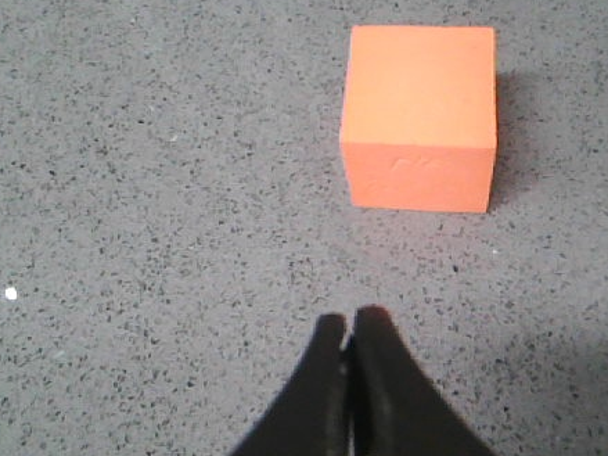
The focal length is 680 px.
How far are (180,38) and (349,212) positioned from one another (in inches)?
5.81

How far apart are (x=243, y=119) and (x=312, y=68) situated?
0.153ft

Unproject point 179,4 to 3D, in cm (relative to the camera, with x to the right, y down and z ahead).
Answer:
(-7.2, -12.9, 39.2)

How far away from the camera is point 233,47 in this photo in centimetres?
37.3

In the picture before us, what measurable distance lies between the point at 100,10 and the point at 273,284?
205 millimetres

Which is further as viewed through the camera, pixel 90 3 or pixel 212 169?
pixel 90 3

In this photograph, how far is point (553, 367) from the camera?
0.275 metres

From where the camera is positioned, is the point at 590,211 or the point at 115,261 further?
the point at 115,261

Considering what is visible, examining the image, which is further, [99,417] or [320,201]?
[320,201]

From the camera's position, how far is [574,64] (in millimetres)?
335

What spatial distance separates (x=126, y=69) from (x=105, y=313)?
138 mm

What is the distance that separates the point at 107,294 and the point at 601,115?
0.247 metres

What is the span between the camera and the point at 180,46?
37.8 cm

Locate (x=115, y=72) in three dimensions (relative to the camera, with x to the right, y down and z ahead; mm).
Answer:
(-103, -85, 376)

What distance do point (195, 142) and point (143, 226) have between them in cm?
5.1

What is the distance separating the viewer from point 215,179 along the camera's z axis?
0.338 metres

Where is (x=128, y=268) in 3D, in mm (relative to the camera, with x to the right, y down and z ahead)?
(-81, 18, 324)

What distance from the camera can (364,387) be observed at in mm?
91

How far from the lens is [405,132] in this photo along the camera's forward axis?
0.859 ft

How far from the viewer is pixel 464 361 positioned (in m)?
0.282

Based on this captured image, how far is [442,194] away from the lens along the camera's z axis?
295mm

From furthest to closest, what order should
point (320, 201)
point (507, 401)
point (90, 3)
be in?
point (90, 3) > point (320, 201) > point (507, 401)

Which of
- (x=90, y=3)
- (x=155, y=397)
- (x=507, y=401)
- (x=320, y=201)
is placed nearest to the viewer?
(x=507, y=401)
